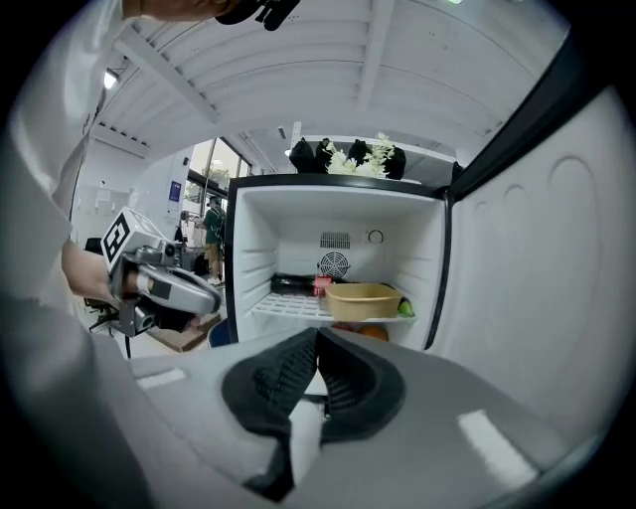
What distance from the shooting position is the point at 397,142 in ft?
2.733

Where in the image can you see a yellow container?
(362, 298)

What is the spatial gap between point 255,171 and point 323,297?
6901mm

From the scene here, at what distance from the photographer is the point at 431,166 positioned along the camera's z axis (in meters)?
1.030

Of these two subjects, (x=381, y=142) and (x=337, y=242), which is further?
(x=337, y=242)

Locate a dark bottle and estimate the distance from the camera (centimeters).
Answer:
(292,283), 38.4 centimeters

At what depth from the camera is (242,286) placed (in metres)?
0.268

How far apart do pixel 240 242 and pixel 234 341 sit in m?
0.204

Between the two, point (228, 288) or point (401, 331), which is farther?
point (401, 331)

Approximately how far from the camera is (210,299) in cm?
14.4

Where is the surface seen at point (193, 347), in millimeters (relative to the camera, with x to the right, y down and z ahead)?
(-1280, 970, 1113)

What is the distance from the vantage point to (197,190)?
3401 mm

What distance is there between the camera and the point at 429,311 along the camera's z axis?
23.6cm

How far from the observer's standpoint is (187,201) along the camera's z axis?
3087 mm

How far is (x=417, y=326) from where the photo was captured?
26.3 cm

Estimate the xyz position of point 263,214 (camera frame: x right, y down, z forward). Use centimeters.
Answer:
(-13.0, -9.0, 33.7)

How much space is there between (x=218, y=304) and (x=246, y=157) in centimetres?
666.1

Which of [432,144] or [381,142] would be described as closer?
[381,142]

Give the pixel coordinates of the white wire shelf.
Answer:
[298,309]

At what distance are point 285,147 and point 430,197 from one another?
6.075 metres
